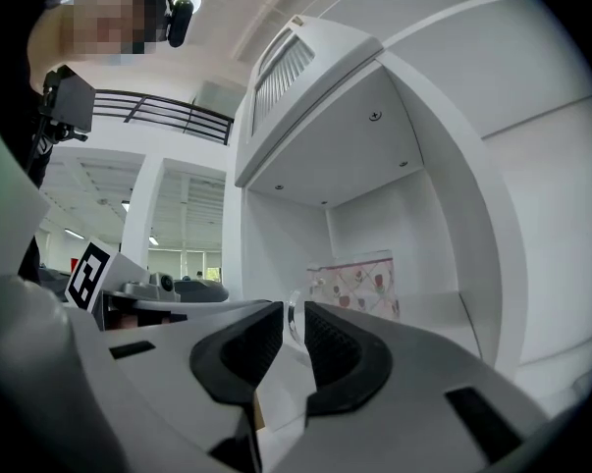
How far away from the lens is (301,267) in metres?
0.302

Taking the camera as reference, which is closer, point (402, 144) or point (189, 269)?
point (402, 144)

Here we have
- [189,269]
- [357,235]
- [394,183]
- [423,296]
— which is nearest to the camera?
[423,296]

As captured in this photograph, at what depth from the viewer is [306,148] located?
6.97 inches

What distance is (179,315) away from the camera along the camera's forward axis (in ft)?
0.248

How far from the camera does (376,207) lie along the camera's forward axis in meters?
0.311

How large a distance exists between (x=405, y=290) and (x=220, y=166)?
82.54 inches

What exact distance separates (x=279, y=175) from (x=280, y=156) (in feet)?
0.139

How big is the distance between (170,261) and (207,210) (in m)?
3.174

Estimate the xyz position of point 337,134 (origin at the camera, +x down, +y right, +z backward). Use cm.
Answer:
(-12.4, 5.1, -15.6)

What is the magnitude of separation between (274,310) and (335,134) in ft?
0.642

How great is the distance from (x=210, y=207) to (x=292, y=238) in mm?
3045

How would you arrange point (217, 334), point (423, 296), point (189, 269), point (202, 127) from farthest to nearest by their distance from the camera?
point (189, 269) > point (202, 127) > point (423, 296) > point (217, 334)

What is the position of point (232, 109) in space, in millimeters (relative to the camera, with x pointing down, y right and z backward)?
(-2350, -1176, -2080)

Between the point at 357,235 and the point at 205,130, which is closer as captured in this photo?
the point at 357,235

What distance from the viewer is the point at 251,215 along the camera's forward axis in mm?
252

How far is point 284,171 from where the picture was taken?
219 mm

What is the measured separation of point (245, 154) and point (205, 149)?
1.934 metres

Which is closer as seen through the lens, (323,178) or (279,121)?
(279,121)

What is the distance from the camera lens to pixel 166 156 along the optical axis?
3.991 feet

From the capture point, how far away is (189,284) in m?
0.628

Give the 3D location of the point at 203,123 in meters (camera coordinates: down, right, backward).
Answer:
(-1.821, -1.485, -1.778)

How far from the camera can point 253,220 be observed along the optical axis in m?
0.252
